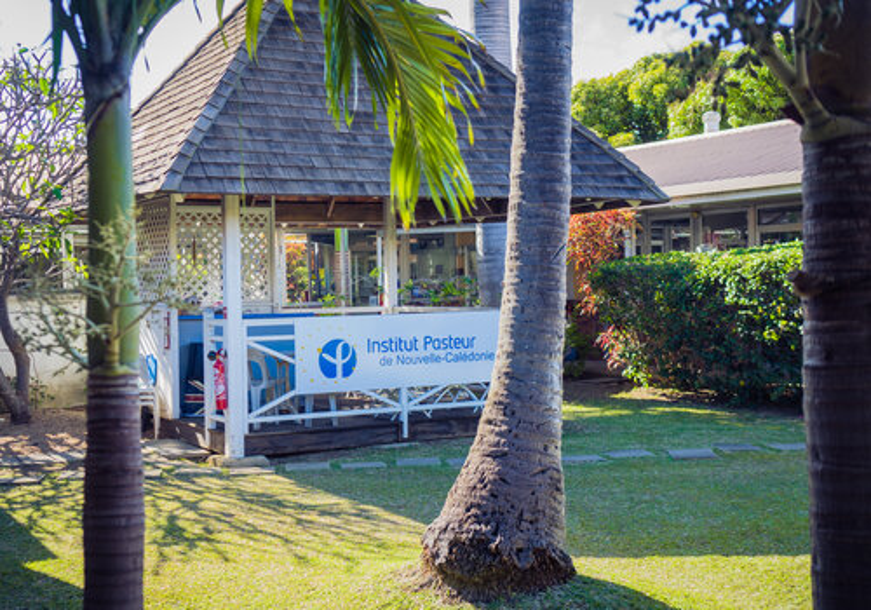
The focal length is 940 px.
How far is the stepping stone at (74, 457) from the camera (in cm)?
1041.0
